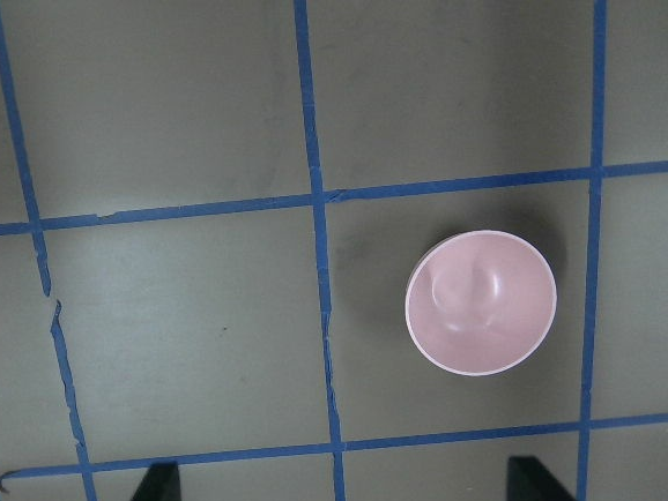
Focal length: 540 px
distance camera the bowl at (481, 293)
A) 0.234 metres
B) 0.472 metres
B) 0.472 metres
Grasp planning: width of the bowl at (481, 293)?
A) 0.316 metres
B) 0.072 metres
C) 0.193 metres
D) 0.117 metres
D) 0.117 metres
